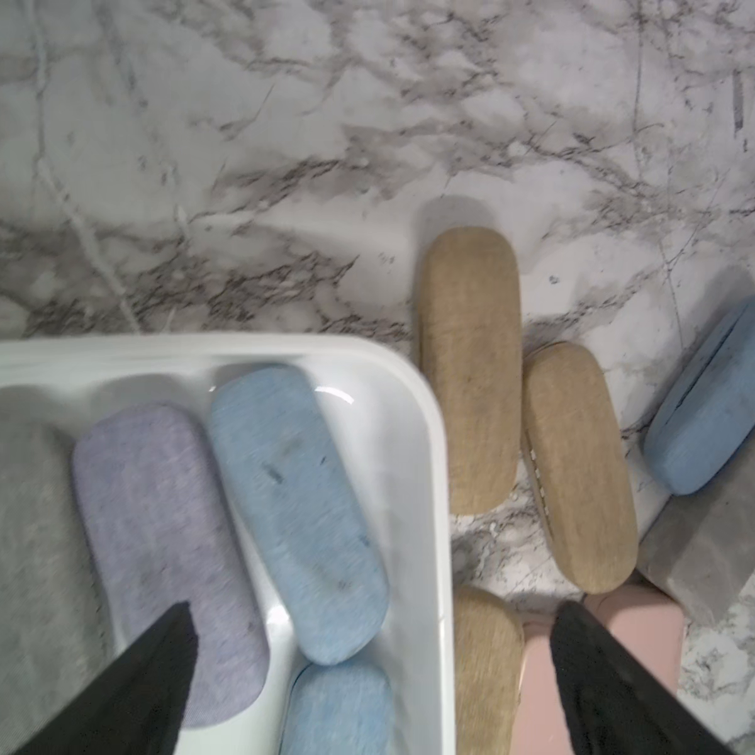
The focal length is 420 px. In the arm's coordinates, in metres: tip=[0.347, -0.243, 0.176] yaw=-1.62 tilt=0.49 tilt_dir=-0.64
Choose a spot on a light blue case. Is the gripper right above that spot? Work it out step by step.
Light blue case: pixel (274, 447)
Going straight down, the gripper lands at: (294, 473)
Gap right in the picture ~ -0.009 m
Gap up in the picture ~ 0.013 m
Picture right, in the arm's axes = (cos(yaw), sin(yaw)) = (cos(-1.62), sin(-1.62)) = (-0.049, -0.999)
Picture up, in the arm's axes = (-sin(yaw), cos(yaw)) = (0.999, -0.049)
Move = gap right * picture right + gap up * picture up = -0.009 * (-0.049, -0.999) + 0.013 * (0.999, -0.049) = (0.013, 0.008) m
Goal = tip + move = (0.347, -0.243) + (0.013, 0.008) = (0.360, -0.235) m
Length of the move = sqrt(0.013**2 + 0.008**2) = 0.015 m
Lined up (within 0.02 m)? 0.015 < 0.02, so yes
